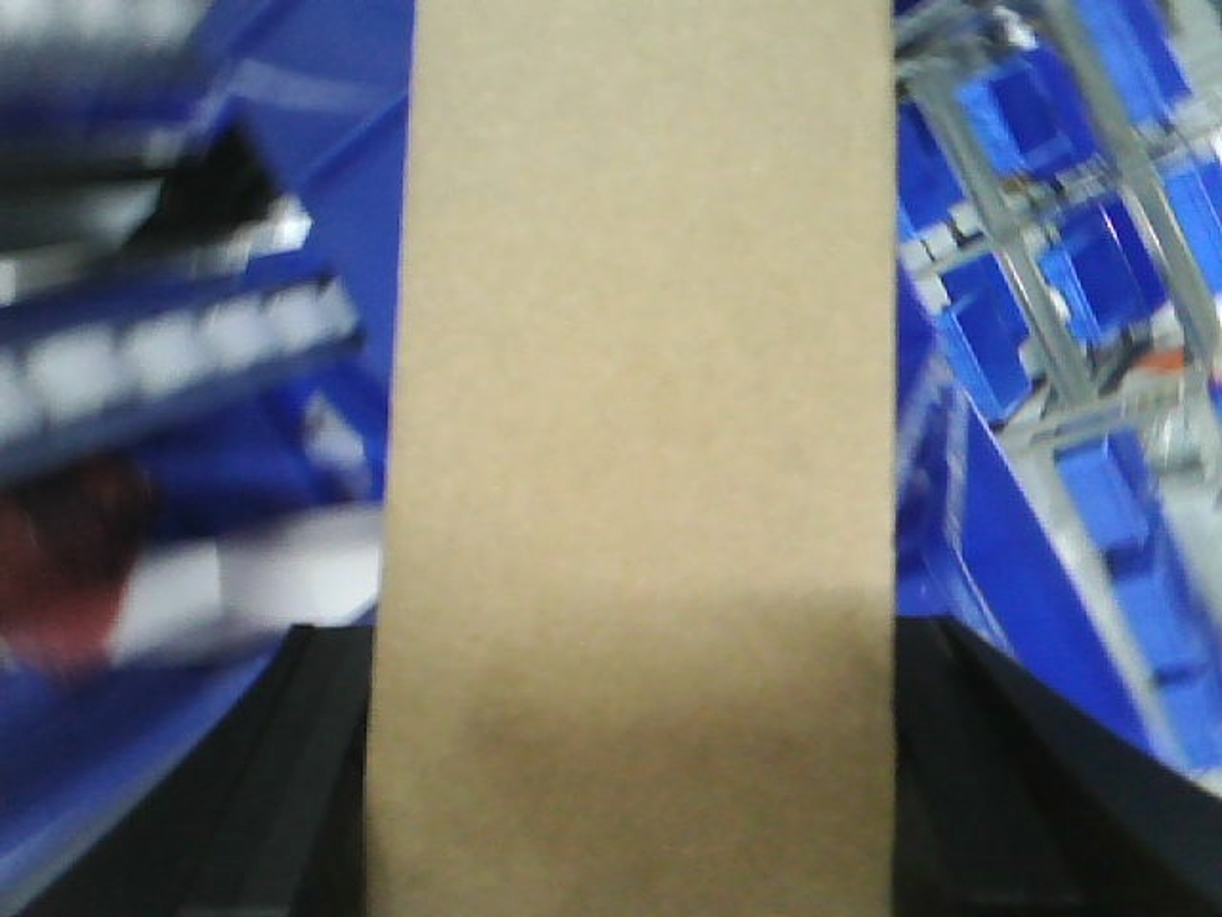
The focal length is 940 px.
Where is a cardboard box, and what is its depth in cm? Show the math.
Pixel: (640, 461)
Opposite edges: (392, 458), (894, 458)
Size in the image = 894 - 392 = 502 px
Real size: about 5.0 cm
Depth = focal length * real size / size in the image = 940 * 5.0 / 502 = 9.4 cm
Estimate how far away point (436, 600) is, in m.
0.091
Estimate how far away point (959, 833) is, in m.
0.073
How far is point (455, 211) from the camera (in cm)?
9.6
